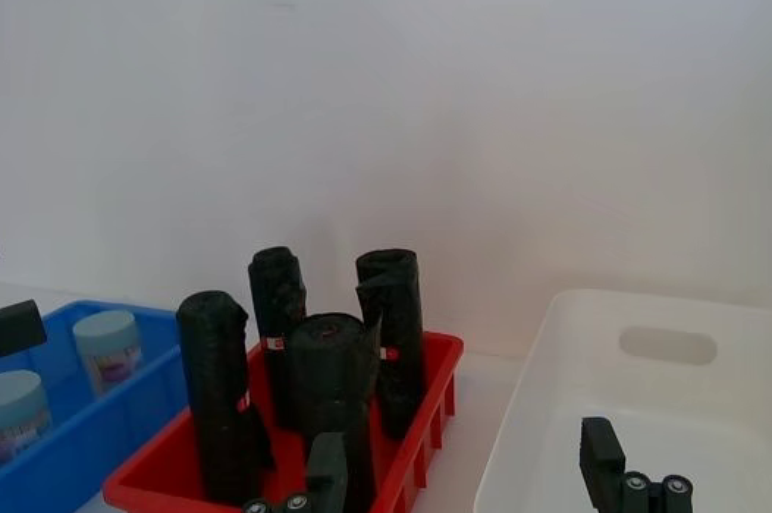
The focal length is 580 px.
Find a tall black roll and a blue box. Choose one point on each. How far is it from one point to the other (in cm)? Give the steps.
Tall black roll: pixel (212, 320), depth ≈ 35.8 cm
Blue box: pixel (38, 488), depth ≈ 38.5 cm
Gap across the image ≈ 17.4 cm
Depth gap = 38.5 − 35.8 = 2.7 cm
Straight-line distance = √(gap across the image² + depth gap²) = √(17.4² + 2.7²) = 17.6 cm
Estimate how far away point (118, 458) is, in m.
0.450
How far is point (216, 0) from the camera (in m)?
0.565
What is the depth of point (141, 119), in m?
0.637
